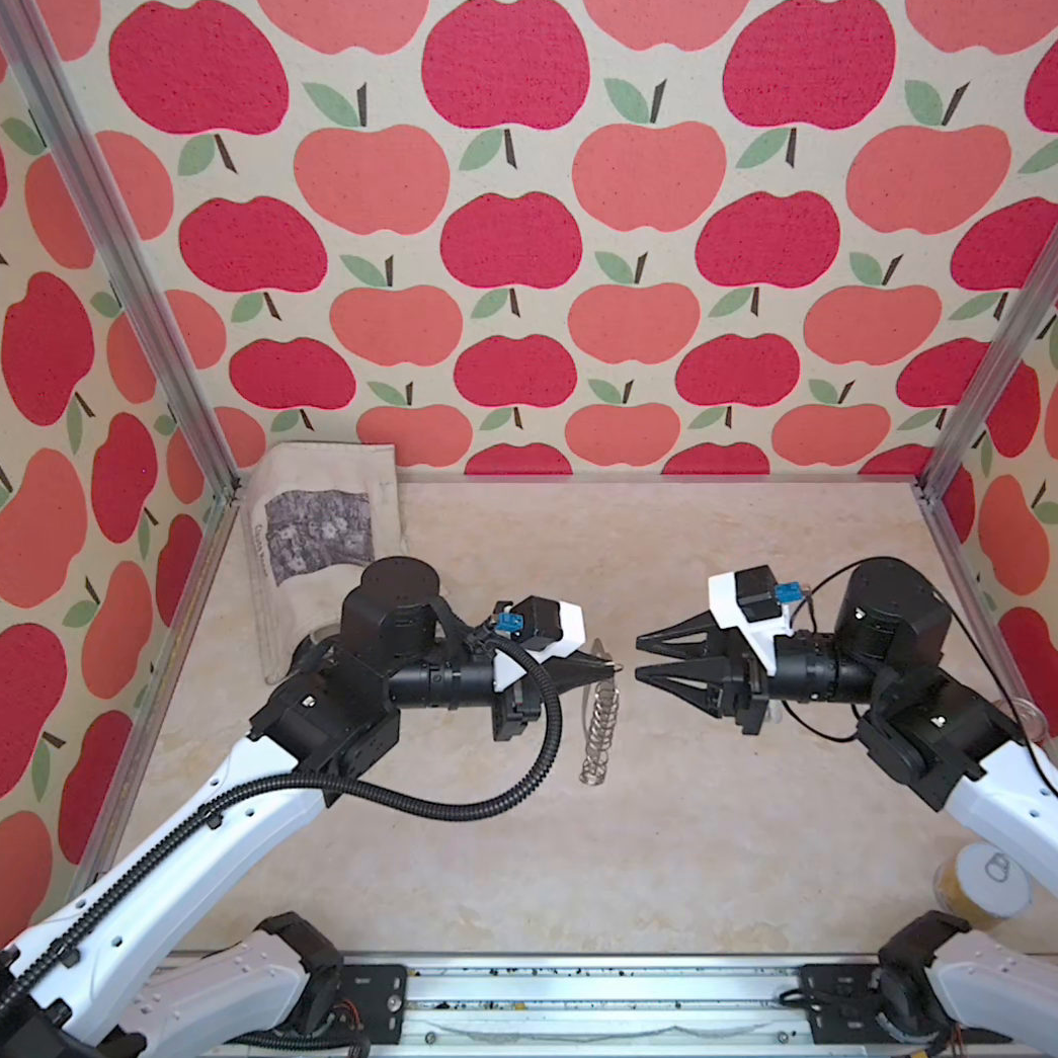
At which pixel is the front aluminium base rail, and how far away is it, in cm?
(425, 1044), 73.4 cm
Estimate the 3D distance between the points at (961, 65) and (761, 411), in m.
0.492
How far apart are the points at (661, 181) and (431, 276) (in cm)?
32.4
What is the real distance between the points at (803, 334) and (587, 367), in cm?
31.9
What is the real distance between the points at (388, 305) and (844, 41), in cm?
63.3
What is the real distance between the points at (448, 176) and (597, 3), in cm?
24.9
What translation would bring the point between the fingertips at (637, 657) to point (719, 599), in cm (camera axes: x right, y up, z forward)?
4.8, 5.5, -8.8
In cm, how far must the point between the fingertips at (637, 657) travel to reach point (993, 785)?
26.6
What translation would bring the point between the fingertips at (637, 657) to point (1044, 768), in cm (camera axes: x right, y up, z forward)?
25.8, -5.6, -12.8
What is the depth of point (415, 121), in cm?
88.1
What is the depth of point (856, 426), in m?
1.204
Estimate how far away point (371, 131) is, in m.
0.882
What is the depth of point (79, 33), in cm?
79.6
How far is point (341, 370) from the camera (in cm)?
113.2
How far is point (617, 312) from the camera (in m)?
1.054
